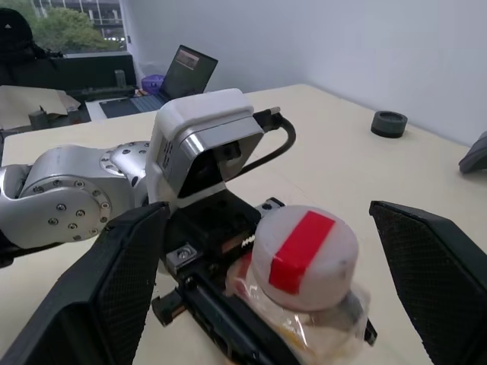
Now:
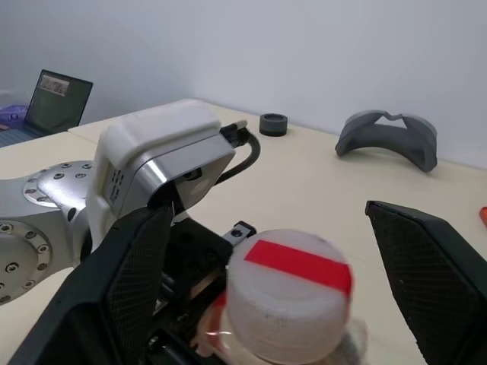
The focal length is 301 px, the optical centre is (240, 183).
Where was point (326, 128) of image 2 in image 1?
[456, 137]
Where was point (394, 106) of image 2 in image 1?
out of view
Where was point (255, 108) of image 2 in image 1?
[375, 103]
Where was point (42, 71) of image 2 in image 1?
[180, 46]
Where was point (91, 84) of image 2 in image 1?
[216, 61]
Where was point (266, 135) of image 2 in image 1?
[378, 135]
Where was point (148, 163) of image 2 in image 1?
moved
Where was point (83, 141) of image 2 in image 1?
hidden
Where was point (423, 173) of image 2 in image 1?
out of view
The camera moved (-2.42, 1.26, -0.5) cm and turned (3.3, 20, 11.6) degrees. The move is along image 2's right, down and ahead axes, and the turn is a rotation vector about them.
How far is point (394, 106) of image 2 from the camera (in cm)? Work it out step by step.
In image 1: out of view, so can't triangulate
Estimated depth ≈ 59.8 cm
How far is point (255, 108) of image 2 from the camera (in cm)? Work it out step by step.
In image 1: (375, 103)
Lens distortion: small
Corrected for the turn = (375, 103) rotated by (-3.3, -20, -11.6) degrees = (247, 114)
Parallax in x = 247 − 255 = -8 px, too small to triangulate
Estimated depth ≈ 78.1 cm
